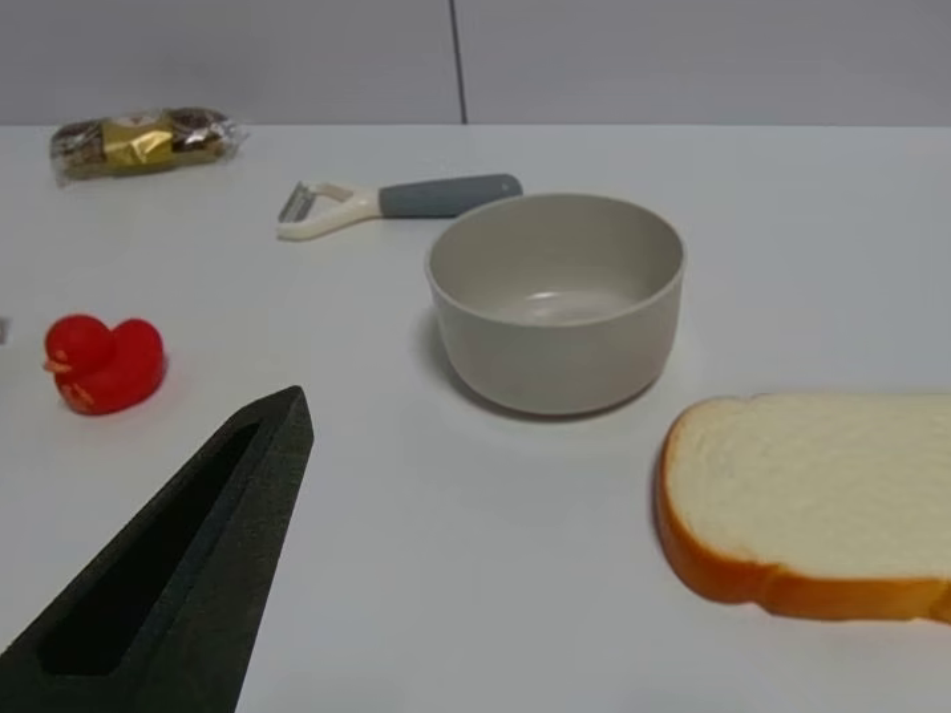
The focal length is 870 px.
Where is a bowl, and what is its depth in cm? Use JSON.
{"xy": [557, 299], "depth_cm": 44.1}
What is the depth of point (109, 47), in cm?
62.1
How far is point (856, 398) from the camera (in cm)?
35.3
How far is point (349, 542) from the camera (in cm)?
33.3
